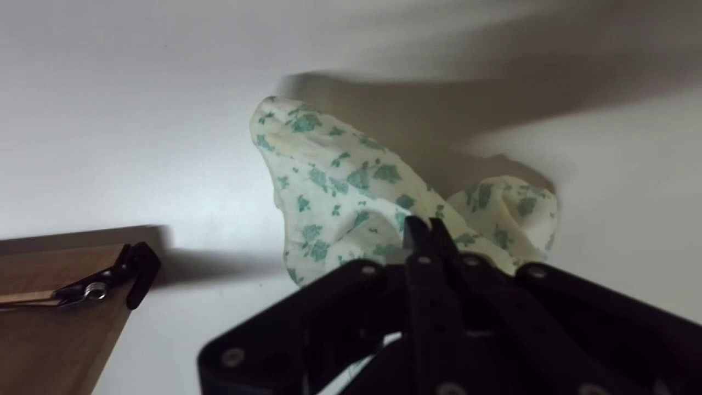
How far apart, point to point, are the surface at column 201, row 322 and the surface at column 514, row 243? [millimetres] Tell me briefly. Roughly 235mm.
The surface at column 291, row 297 or the surface at column 201, row 322, farther from camera? Answer in a sentence. The surface at column 201, row 322 is deeper.
Tell me the distance from the viewpoint to the surface at column 586, row 122. [millimetres] Answer in a sentence. Its depth is about 261mm.
